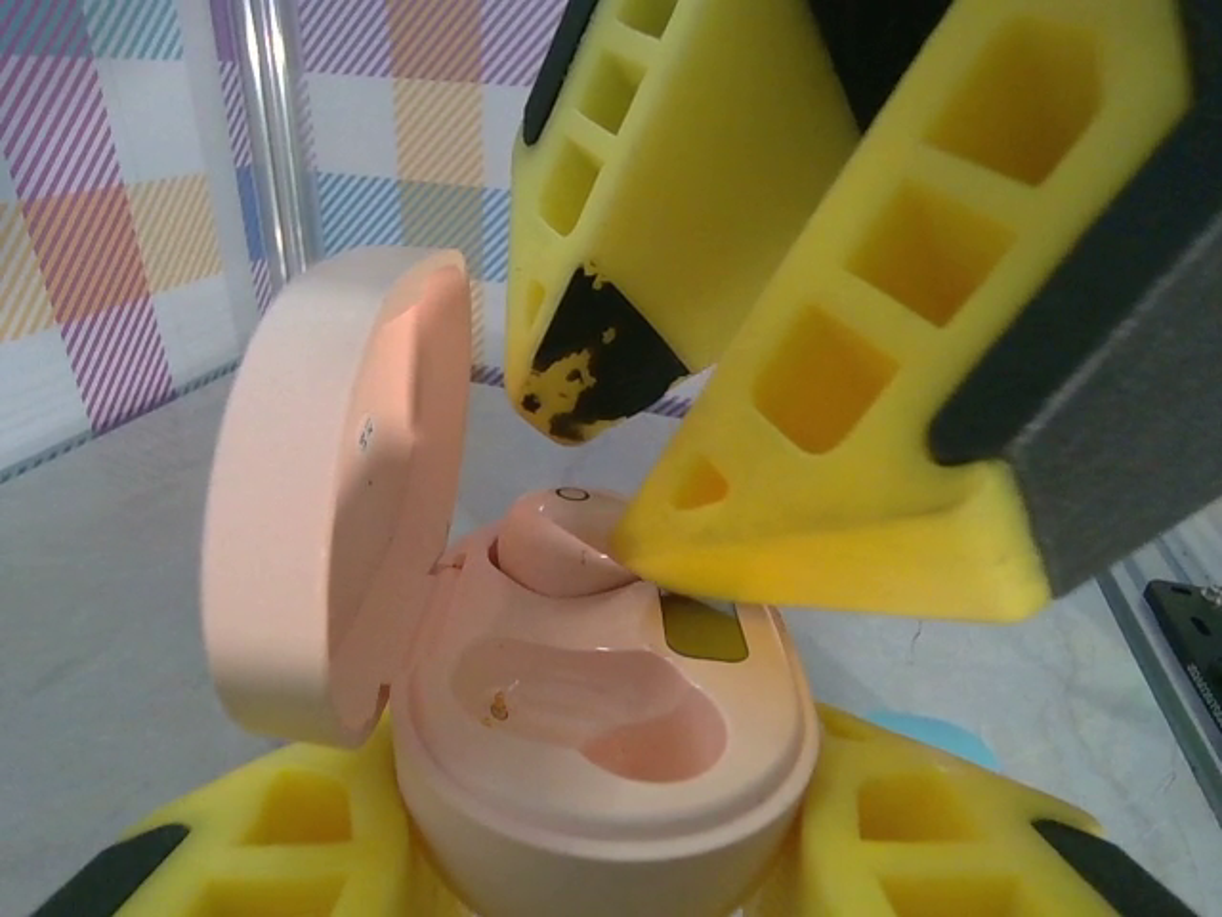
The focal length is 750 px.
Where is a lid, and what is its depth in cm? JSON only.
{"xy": [333, 491], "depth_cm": 4.6}
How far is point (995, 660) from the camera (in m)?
0.401
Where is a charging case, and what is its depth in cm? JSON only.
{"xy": [596, 772], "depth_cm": 5.6}
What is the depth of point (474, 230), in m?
0.721
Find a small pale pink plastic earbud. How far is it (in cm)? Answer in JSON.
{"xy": [554, 535], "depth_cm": 8.2}
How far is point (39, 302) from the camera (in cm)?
53.3
